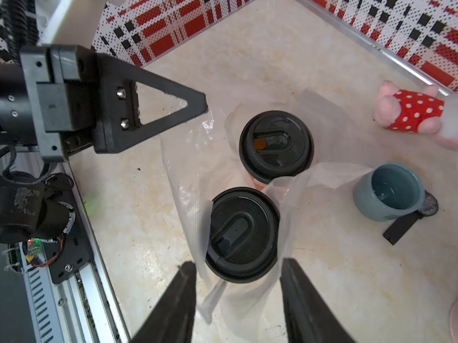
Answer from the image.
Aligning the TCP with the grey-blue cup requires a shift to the right.
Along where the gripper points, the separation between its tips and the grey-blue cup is 25.2 cm.
